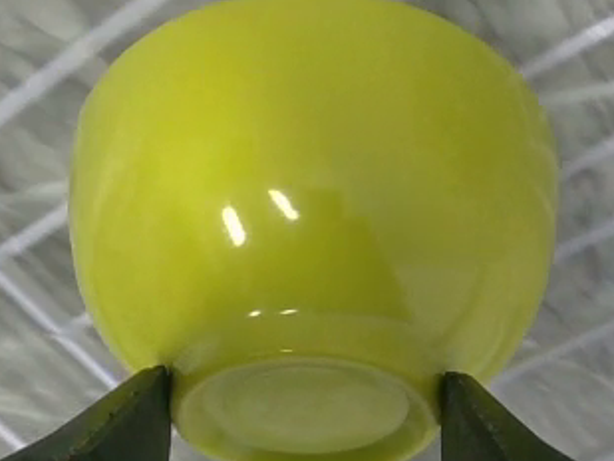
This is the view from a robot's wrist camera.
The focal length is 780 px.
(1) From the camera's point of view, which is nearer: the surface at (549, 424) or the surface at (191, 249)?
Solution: The surface at (191, 249).
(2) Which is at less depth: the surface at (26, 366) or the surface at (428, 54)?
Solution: The surface at (428, 54).
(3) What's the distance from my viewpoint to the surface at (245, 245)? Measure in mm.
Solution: 128 mm.
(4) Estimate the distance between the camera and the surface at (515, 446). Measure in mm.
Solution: 100 mm.
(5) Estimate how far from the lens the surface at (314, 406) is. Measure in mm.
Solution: 143 mm.
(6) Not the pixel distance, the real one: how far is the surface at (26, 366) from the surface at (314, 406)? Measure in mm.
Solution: 157 mm.
